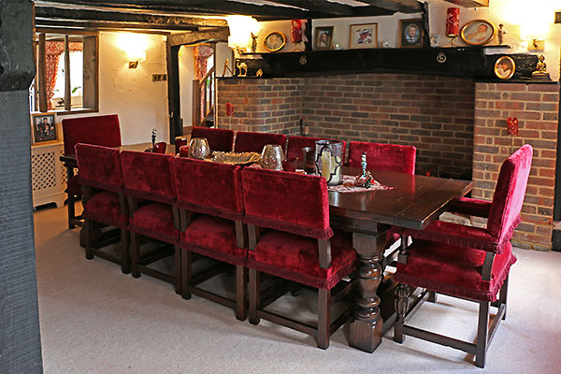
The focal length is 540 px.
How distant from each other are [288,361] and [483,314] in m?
0.99

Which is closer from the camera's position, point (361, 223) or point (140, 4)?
point (361, 223)

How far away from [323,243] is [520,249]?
248 centimetres

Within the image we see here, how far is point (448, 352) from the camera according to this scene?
2.85 meters

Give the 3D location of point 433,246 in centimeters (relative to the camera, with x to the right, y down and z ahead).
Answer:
(82, 32, 290)

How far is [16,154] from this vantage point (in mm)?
1146

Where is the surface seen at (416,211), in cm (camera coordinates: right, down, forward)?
(68, 12, 272)

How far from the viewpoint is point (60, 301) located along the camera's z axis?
3.41m

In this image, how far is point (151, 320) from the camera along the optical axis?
317cm

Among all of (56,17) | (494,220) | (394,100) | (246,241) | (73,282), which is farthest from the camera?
(394,100)

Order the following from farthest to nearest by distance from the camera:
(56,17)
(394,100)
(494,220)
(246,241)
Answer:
1. (394,100)
2. (56,17)
3. (246,241)
4. (494,220)

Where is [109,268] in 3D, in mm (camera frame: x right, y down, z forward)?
(-1251, 600, 3967)

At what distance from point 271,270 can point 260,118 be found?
3125 mm

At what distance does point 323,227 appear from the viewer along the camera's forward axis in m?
2.72

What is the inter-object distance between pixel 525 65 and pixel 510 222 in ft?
6.81

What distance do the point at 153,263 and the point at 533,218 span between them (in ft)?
10.1

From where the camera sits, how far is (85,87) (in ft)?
22.3

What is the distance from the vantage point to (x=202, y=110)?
10.3 meters

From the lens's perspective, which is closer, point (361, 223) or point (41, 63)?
point (361, 223)

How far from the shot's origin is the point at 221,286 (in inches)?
144

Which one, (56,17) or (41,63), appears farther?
(41,63)

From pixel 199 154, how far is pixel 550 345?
2578 mm

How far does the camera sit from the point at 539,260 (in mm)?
4199
